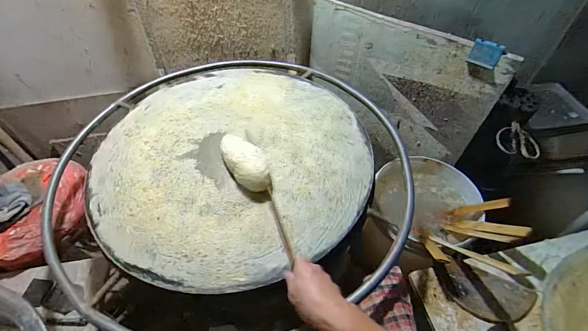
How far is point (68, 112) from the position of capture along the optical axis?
1.074 meters

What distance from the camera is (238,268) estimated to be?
1.706 feet

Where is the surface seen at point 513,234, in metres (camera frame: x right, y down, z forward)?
(0.480, 0.152, 0.673)

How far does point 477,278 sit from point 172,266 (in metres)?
0.645

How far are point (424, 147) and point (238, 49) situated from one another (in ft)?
2.392

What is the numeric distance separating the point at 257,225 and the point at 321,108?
1.231 ft

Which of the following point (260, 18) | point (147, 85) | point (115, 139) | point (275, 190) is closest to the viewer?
point (275, 190)

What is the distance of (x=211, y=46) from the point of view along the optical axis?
1026 mm

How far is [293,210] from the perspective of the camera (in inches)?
23.20

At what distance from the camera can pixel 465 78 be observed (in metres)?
0.841

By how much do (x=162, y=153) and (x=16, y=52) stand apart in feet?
2.315

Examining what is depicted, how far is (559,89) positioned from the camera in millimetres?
1302

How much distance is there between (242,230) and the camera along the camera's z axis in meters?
0.564

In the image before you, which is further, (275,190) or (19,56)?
(19,56)

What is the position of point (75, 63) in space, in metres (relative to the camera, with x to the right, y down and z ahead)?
(-0.742, -0.345, 0.984)

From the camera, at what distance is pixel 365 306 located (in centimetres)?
56.2

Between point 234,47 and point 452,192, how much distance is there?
0.851 meters

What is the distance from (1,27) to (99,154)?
0.606 metres

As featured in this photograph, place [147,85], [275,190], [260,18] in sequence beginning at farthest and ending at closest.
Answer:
[260,18]
[147,85]
[275,190]

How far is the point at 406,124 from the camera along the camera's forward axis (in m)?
1.036

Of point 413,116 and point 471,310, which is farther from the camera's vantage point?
point 413,116

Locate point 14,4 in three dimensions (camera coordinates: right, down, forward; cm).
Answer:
(-81.4, -46.7, 84.2)

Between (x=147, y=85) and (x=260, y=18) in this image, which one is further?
(x=260, y=18)
